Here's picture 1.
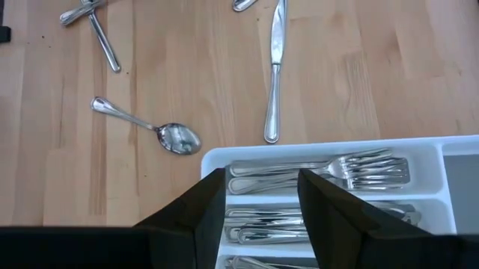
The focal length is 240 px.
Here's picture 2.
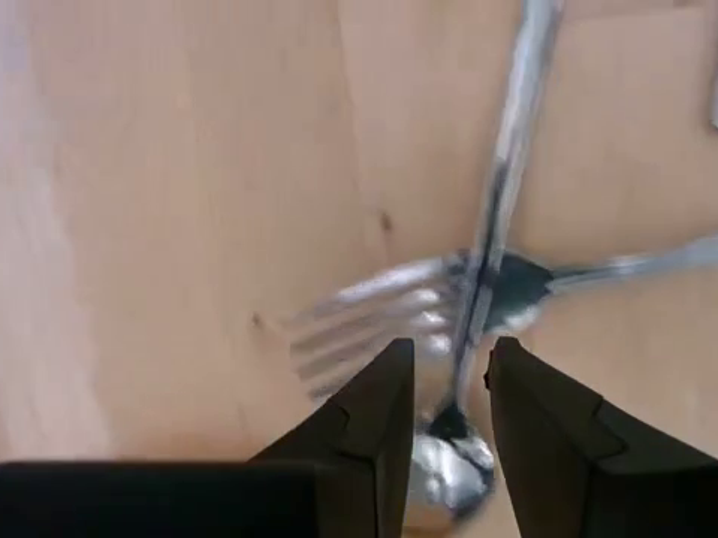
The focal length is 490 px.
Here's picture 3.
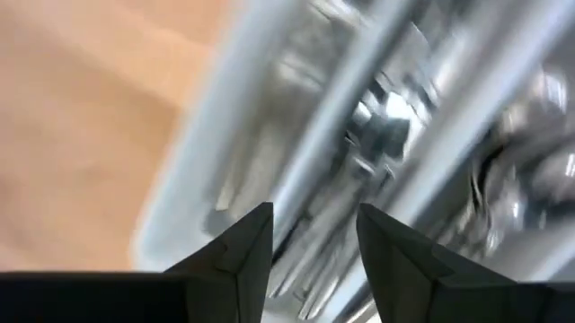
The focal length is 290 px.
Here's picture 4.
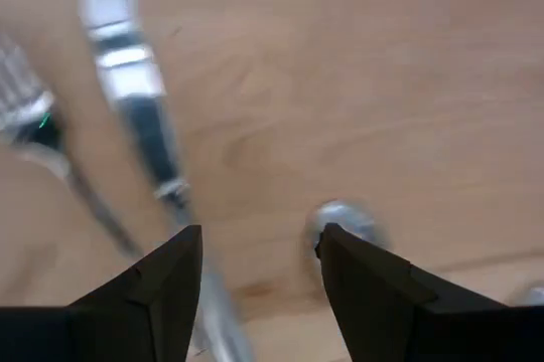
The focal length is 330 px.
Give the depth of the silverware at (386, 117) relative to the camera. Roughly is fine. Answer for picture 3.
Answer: 146 millimetres
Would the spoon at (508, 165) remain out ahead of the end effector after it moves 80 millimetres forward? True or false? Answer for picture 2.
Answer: False
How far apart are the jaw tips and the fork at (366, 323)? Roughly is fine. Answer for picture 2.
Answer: 41 millimetres
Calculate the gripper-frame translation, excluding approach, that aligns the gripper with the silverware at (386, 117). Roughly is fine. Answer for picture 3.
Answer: 39 millimetres right and 26 millimetres up
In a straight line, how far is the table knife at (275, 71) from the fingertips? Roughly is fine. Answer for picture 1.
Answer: 254 millimetres
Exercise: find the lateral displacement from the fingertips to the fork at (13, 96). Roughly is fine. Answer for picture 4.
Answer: 92 millimetres left
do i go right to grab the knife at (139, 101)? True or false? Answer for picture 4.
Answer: False
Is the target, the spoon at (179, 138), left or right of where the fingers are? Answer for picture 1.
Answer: Left
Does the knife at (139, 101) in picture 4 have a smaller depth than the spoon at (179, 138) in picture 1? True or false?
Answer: True
